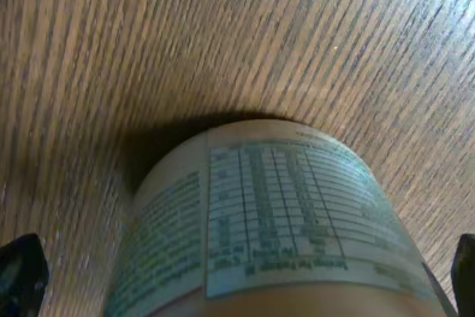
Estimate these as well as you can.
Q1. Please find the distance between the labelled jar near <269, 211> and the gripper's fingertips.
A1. 3.6 cm

